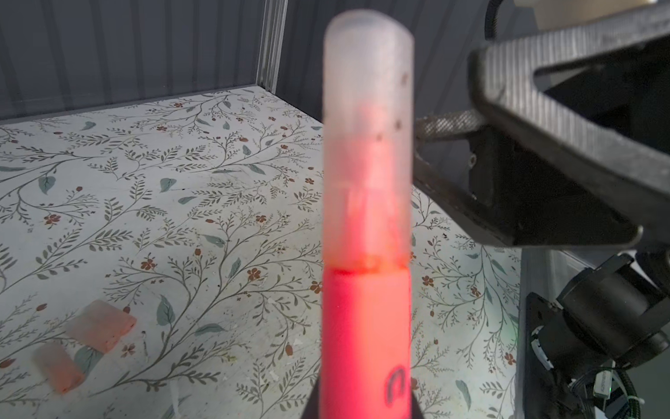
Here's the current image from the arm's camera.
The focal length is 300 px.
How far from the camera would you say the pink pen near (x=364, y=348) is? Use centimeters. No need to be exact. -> Around 5 cm.
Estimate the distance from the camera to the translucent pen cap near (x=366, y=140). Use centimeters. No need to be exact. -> Roughly 5 cm.
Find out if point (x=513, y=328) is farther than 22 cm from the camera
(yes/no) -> yes
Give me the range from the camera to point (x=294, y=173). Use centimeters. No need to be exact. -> I'd estimate 53 cm.
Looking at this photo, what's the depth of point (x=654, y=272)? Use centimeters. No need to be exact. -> Somewhere near 27 cm.
